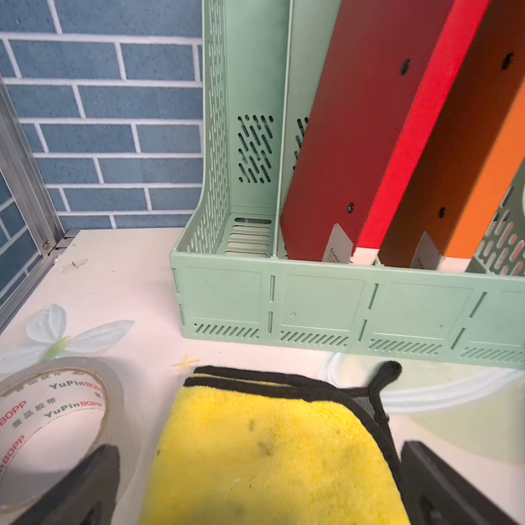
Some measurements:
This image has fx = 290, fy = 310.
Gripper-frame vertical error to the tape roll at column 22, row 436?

0.094 m down

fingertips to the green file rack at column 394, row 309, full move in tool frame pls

0.108 m right; 0.042 m down; 0.138 m forward

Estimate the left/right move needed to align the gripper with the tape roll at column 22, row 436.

0.164 m left

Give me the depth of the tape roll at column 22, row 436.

Roughly 0.200 m

